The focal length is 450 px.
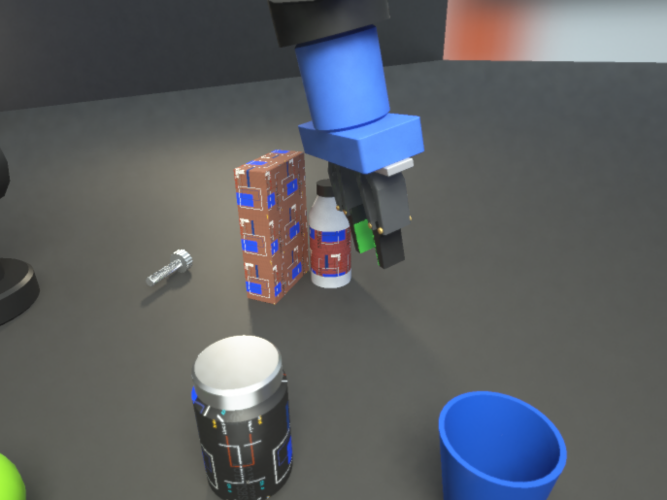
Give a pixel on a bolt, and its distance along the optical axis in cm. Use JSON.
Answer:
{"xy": [177, 264], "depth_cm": 57.6}

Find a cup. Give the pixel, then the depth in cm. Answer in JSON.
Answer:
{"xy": [501, 453], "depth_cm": 29.2}

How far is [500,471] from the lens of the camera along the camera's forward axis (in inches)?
11.65

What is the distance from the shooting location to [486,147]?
3.934 ft

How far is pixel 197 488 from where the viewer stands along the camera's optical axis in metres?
0.310

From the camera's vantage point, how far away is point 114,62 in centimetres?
235.1

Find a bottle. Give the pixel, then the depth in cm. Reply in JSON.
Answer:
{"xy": [328, 240], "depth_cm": 52.4}

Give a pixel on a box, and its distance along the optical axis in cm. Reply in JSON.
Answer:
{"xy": [273, 223], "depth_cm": 48.3}

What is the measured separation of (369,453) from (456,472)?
0.103 m

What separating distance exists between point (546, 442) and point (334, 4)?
11.30 inches

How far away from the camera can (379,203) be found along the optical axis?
0.333 meters

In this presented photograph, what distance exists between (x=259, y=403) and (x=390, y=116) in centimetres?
21.6

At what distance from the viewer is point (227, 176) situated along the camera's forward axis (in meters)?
0.999

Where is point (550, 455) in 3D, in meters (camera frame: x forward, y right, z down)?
(0.259, 0.120, 0.115)

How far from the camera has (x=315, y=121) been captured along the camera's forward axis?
0.334 meters

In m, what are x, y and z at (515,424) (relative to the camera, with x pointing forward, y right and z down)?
(0.282, 0.110, 0.106)

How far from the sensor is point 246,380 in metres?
0.265

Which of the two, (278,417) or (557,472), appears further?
(278,417)

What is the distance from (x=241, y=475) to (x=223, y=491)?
0.023 meters
